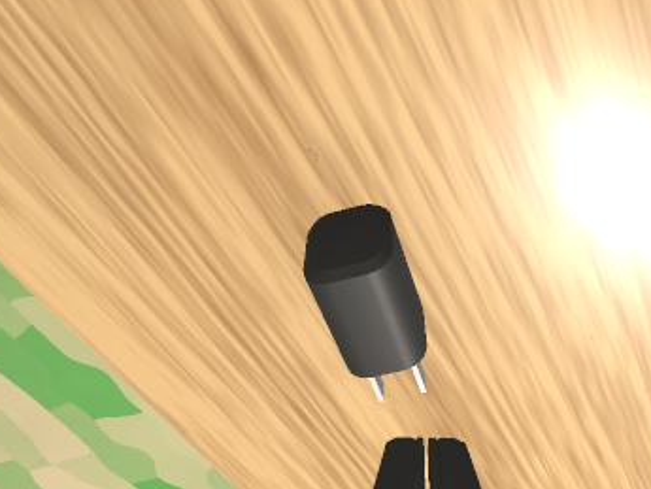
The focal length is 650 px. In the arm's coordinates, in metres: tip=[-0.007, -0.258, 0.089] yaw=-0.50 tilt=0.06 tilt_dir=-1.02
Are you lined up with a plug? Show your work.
Plug: at (367, 293)
Spot straight below the gripper: (414, 312)
Error right in the image ≈ -0.013 m
Error up in the image ≈ 0.013 m
Image right, in the arm's axes = (cos(yaw), sin(yaw)) = (cos(-0.50), sin(-0.50)) = (0.878, -0.479)
Image up, in the arm's axes = (-sin(yaw), cos(yaw)) = (0.479, 0.878)
Move = error right × image right + error up × image up = -0.013 × (0.878, -0.479) + 0.013 × (0.479, 0.878) = (-0.005, 0.018) m
Goal = tip + move = (-0.007, -0.258) + (-0.005, 0.018) = (-0.012, -0.240) m
Length of the move = √((-0.005)² + 0.018²) = 0.019 m
Lined up (within 0.02 m)? 0.019 < 0.02, so yes
